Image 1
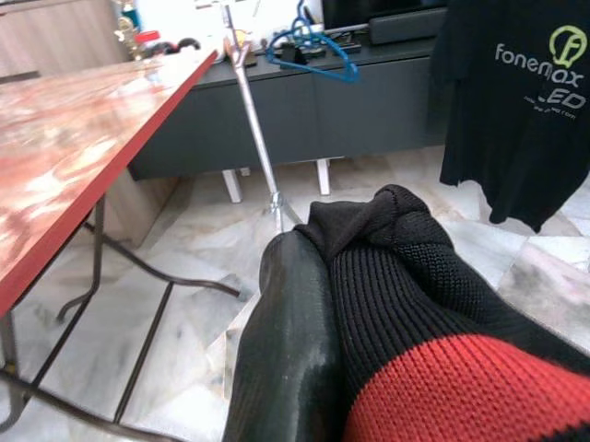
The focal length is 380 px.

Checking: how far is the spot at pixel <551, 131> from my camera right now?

I'd say 79 centimetres.

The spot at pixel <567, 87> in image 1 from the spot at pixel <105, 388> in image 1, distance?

Roughly 129 centimetres in a straight line.

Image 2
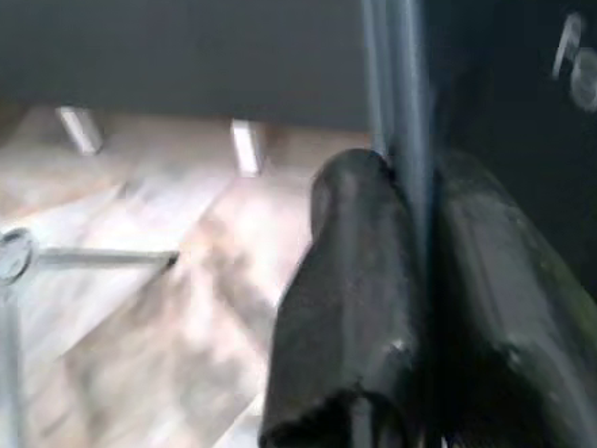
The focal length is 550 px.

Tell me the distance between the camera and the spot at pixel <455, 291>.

It's roughly 6 centimetres from the lens.

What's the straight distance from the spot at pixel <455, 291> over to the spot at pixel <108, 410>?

About 90 centimetres.

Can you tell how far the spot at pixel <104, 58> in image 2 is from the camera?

Roughly 88 centimetres from the viewpoint.

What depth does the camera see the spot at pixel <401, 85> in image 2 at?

The spot at pixel <401, 85> in image 2 sits about 7 centimetres away.

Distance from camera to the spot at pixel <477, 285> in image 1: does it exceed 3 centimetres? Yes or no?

yes

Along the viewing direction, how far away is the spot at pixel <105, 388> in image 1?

The spot at pixel <105, 388> in image 1 sits about 99 centimetres away.

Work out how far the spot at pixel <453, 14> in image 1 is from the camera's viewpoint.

That's 84 centimetres.

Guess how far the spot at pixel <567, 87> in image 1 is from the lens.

Looks like 73 centimetres.

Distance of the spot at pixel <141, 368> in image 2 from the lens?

89 centimetres, roughly.

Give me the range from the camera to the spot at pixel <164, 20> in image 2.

The camera is 79 centimetres from the spot at pixel <164, 20> in image 2.

